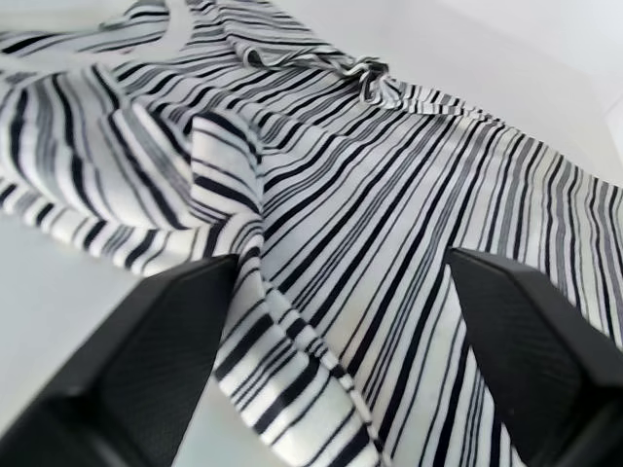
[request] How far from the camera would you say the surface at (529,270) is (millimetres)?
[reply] 71
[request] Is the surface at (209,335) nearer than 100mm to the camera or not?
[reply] yes
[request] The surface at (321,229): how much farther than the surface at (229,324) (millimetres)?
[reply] 76
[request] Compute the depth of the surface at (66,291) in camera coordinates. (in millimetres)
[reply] 111
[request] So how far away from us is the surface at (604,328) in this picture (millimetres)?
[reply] 184
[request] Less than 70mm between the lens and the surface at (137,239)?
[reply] no
